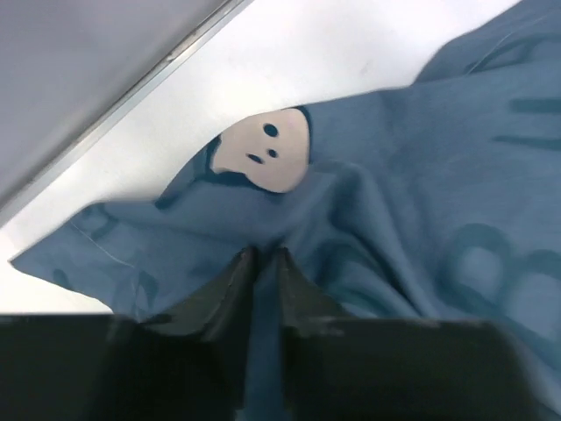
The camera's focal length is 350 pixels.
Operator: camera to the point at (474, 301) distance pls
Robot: It's roughly 20.6 centimetres from the lens.
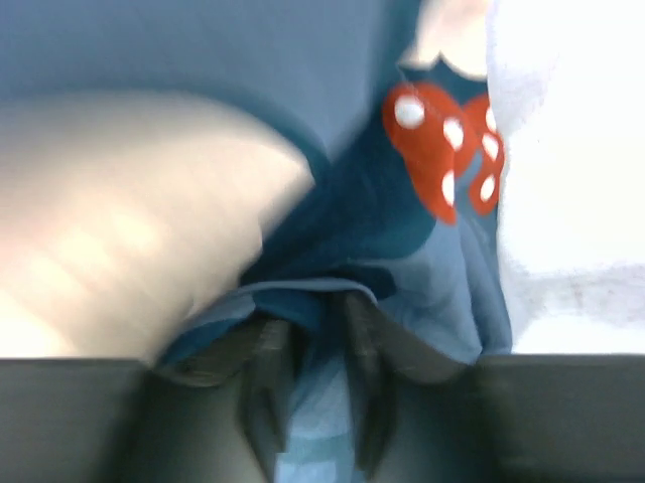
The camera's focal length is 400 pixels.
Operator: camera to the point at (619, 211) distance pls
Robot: It's roughly 15.7 centimetres from the lens.
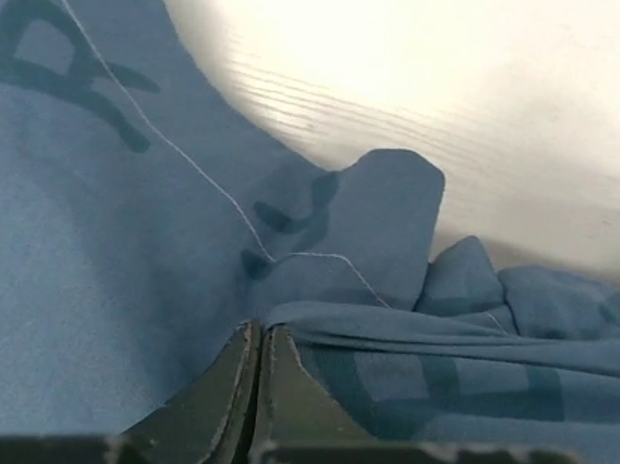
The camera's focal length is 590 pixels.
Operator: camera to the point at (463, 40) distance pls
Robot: It's roughly 29.8 centimetres from the lens.
